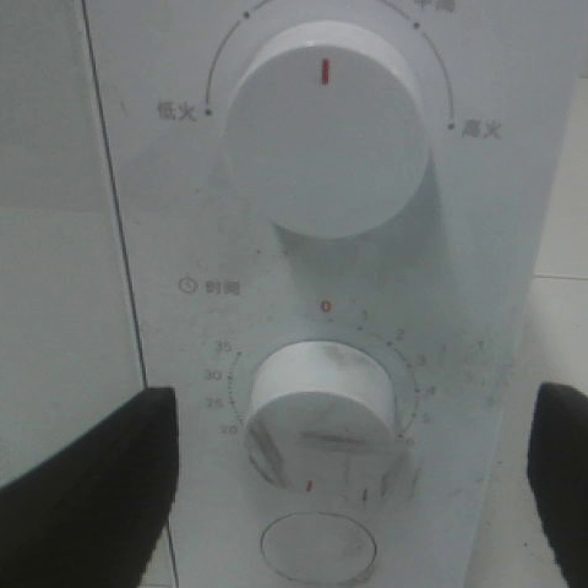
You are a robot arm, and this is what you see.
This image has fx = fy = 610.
(1) Depth reading at the round button located at (326, 141)? [mm] Just the number.
Solution: 109
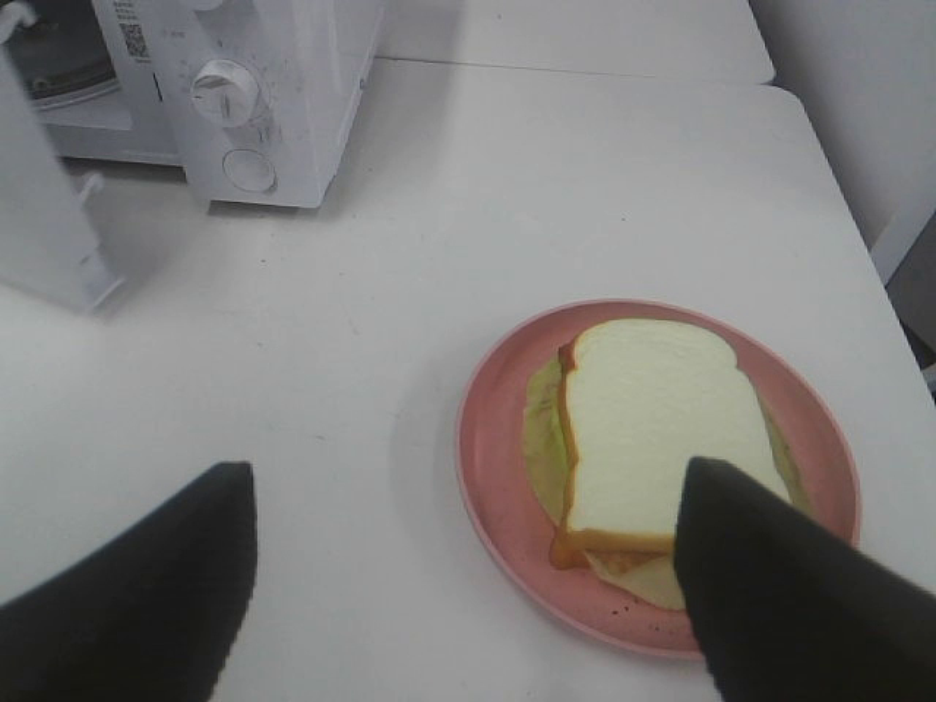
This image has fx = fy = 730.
(2) Depth reading at the plate located at (512, 522)? [mm] Just the number.
Solution: 373
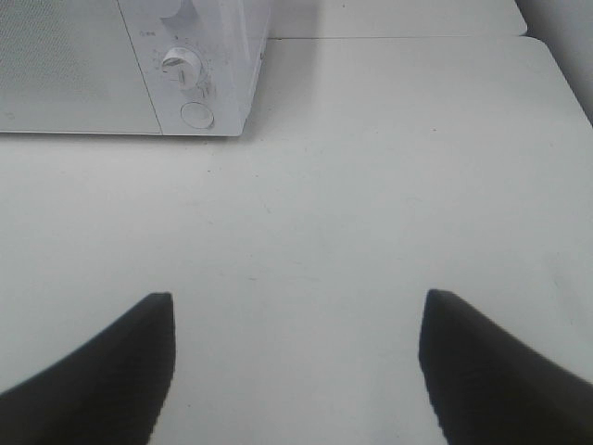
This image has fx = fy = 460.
(3) Depth reading at the microwave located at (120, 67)? [mm] Just the number.
Solution: 473
